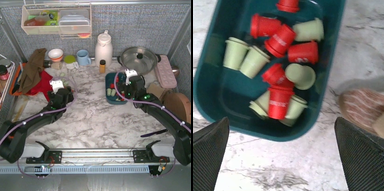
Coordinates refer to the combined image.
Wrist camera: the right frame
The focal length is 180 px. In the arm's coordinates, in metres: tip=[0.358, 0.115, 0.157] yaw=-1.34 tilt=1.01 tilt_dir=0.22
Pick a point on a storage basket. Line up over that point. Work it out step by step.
Storage basket: at (209, 84)
Spot straight below the gripper: (279, 124)
Gap right in the image ≈ -0.099 m
Gap up in the image ≈ 0.057 m
Image right, in the arm's axes = (cos(yaw), sin(yaw)) = (cos(-1.34), sin(-1.34)) = (0.229, -0.973)
Image up, in the arm's axes = (-sin(yaw), cos(yaw)) = (0.973, 0.229)
Move = gap right × image right + gap up × image up = -0.099 × (0.229, -0.973) + 0.057 × (0.973, 0.229) = (0.033, 0.109) m
Target = tip + move = (0.358, 0.115) + (0.033, 0.109) = (0.391, 0.224) m
Length of the move = √(0.033² + 0.109²) = 0.114 m
Lined up already (within 0.02 m)? 0.114 ≥ 0.02, so no
